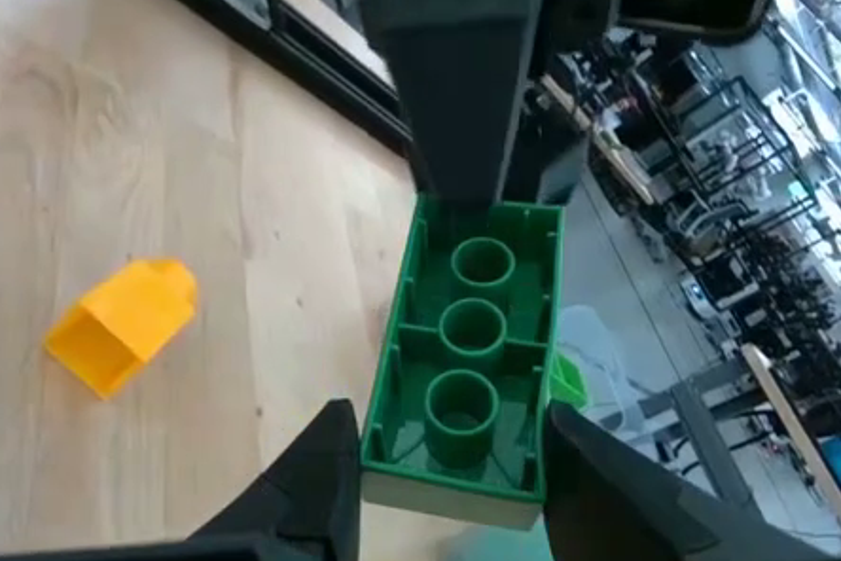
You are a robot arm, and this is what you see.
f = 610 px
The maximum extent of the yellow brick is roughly 6 cm.
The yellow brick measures 3 cm across.
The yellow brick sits 22 cm from the camera.
